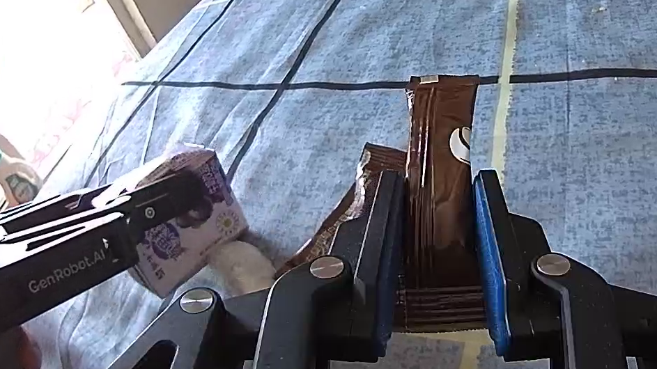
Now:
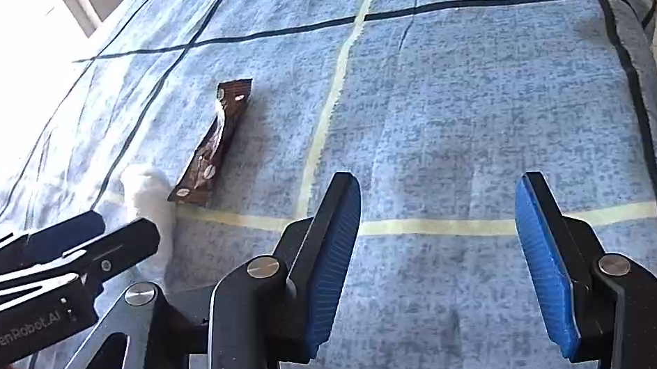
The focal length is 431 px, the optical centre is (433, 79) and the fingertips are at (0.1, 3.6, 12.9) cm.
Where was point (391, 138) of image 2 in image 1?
[578, 235]
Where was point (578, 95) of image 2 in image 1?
out of view
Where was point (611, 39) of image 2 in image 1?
out of view
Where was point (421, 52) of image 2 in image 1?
[593, 132]
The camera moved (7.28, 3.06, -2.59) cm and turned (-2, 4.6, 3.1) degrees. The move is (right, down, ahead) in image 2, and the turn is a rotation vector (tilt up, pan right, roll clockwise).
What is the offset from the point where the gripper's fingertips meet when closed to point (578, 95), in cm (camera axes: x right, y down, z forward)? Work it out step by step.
Same point in image 1: out of view, so can't triangulate
Depth by eye ≈ 19.4 cm
Right of the camera ≈ 6.8 cm
Down from the camera ≈ 0.8 cm
Offset = (right, down, depth) - fingertips = (6.8, 0.8, 19.4) - (0.1, 3.6, 12.9) = (6.7, -2.8, 6.5) cm
Between the fingers? no
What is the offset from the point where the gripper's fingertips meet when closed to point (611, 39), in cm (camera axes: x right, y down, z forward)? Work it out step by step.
Same point in image 1: out of view, so can't triangulate
Depth by eye ≈ 22.6 cm
Right of the camera ≈ 9.9 cm
Down from the camera ≈ -2.2 cm
Offset = (right, down, depth) - fingertips = (9.9, -2.2, 22.6) - (0.1, 3.6, 12.9) = (9.8, -5.8, 9.7) cm
Between the fingers? no
